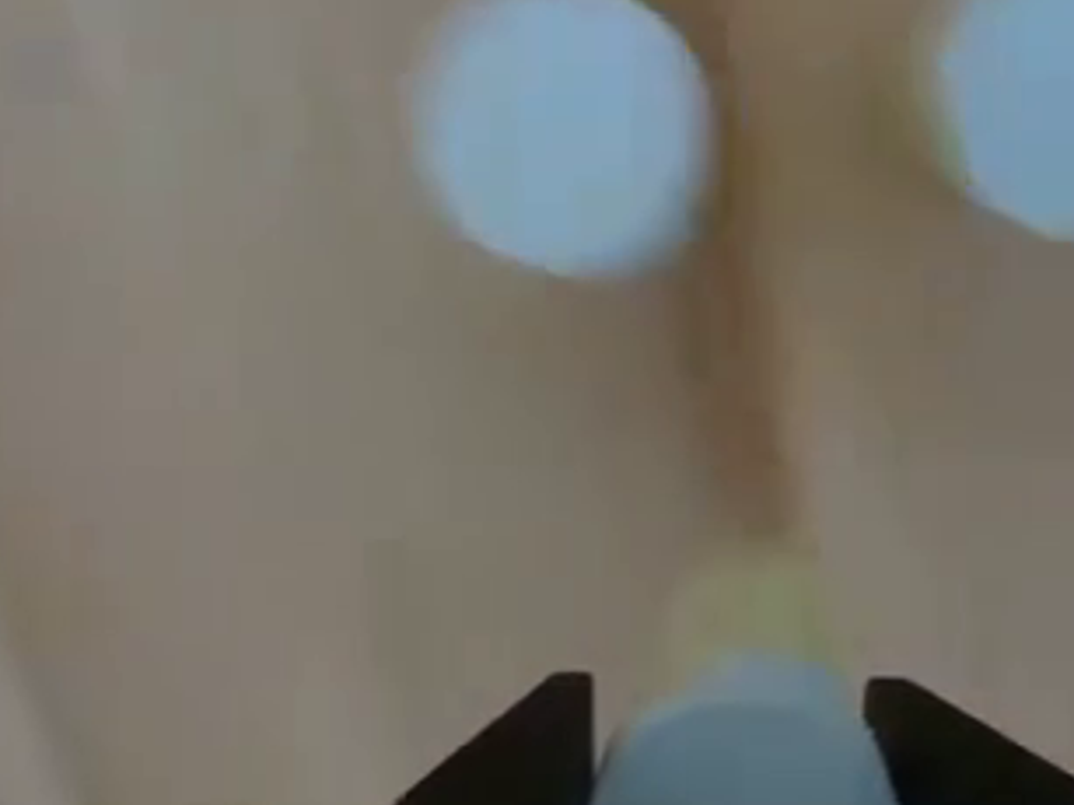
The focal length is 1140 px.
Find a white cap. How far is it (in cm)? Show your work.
Location: (564, 134)
Edges: (416, 82), (707, 162)
Size in pixels = √((707 − 416)² + (162 − 82)²) = 302 px
Physical size ≈ 2.7 cm
Distance = focal length × physical size / size in pixels = 1140 × 2.7 / 302 = 10.2 cm
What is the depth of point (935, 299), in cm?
16.4
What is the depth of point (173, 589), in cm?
18.9
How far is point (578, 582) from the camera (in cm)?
18.3
